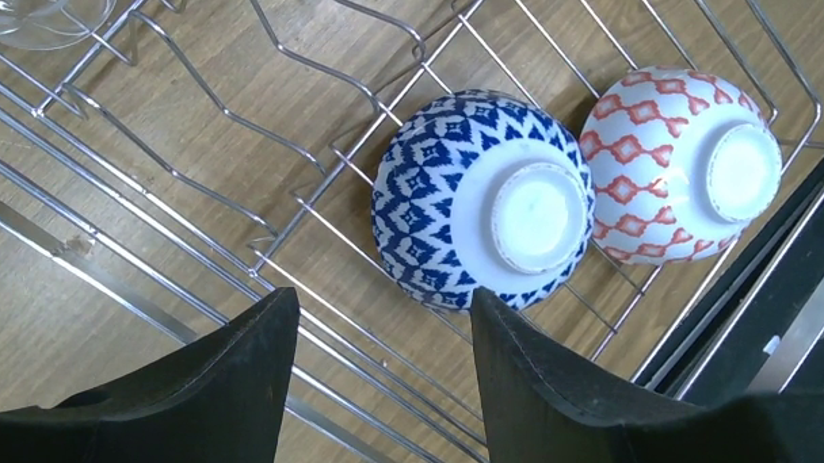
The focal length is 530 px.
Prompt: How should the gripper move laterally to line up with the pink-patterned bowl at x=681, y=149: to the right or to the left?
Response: right

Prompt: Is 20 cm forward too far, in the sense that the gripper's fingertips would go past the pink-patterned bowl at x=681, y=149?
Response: yes

